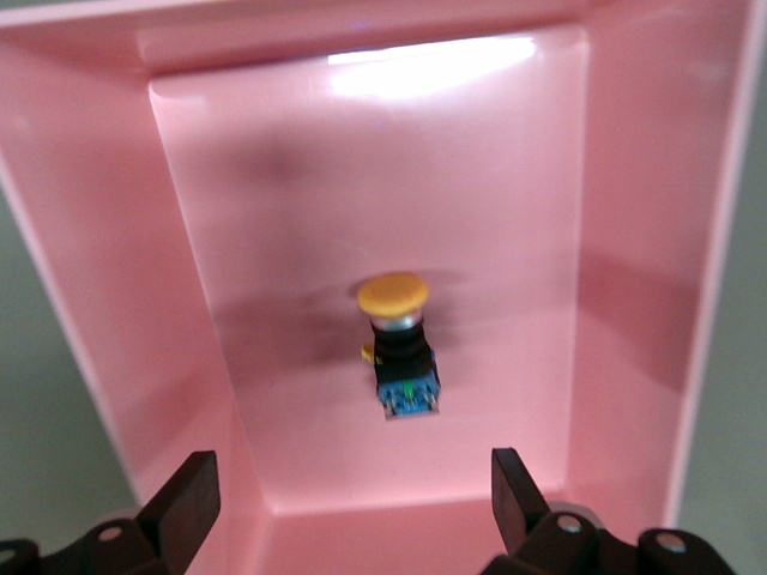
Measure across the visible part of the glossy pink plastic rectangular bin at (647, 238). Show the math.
Actual span ≈ 25.8 cm
Opposite edges: (48, 287), (717, 287)
Span in the image = 717 - 48 = 669 px
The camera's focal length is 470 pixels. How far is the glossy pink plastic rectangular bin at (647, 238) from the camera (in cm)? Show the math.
Distance = focal length · actual span / span in the image = 470 · 25.8 / 669 = 18.1 cm
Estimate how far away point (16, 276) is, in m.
0.267
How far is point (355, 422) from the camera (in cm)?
30.9
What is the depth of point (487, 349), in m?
0.288
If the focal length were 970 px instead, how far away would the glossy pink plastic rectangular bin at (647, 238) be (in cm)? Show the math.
Distance = focal length · actual span / span in the image = 970 · 25.8 / 669 = 37.4 cm
